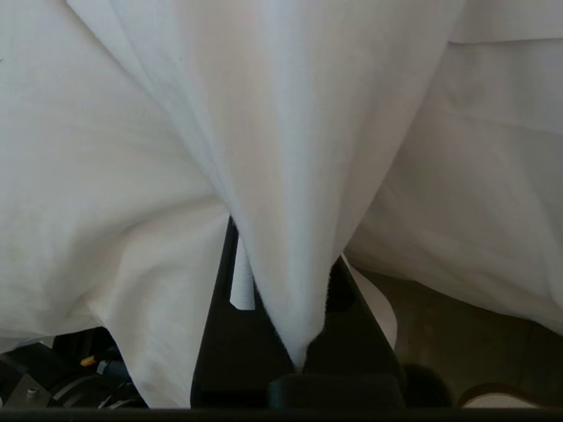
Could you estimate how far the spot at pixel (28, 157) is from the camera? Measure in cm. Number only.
17.4
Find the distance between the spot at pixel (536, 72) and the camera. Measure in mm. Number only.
143
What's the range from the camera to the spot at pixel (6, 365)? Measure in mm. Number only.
380
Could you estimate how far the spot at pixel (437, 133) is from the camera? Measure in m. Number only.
0.155
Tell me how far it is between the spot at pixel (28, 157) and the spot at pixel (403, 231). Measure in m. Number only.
0.181
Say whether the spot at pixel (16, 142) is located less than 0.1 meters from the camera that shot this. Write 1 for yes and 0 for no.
0
